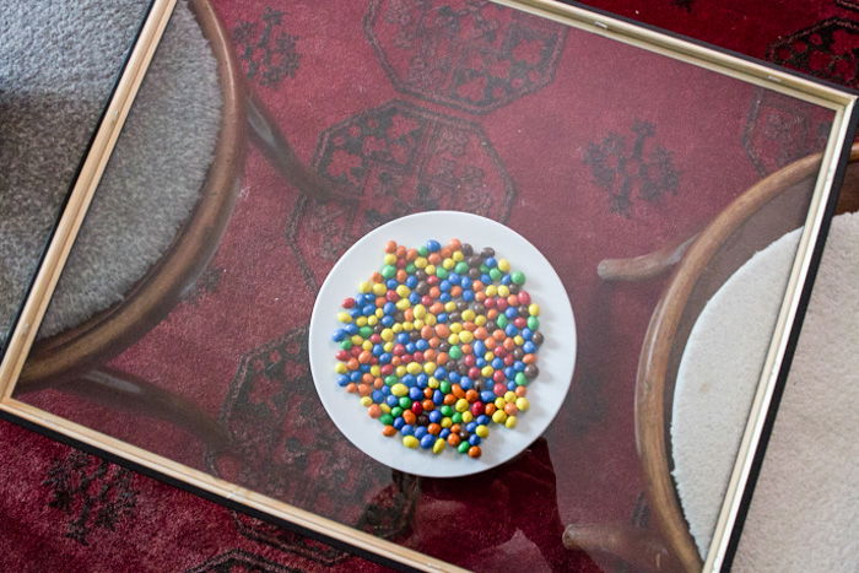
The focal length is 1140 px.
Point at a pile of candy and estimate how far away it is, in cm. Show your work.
Position in the image: (441, 345)
Opposite edges: (436, 453), (453, 239)
Size in pixels = √((453 - 436)² + (453 - 239)²) = 215 px
True size ≈ 22.9 cm
Distance from the camera = focal length × true size / size in pixels = 1140 × 22.9 / 215 = 121.4 cm
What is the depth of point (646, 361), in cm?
121.7
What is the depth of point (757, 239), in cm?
122.5
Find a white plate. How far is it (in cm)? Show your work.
Position in the image: (547, 353)
Opposite edges: (312, 356), (574, 329)
Size in pixels = √((574 - 312)² + (356 - 329)²) = 263 px
True size ≈ 28.3 cm
Distance from the camera = focal length × true size / size in pixels = 1140 × 28.3 / 263 = 122.7 cm
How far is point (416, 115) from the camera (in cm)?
128.7
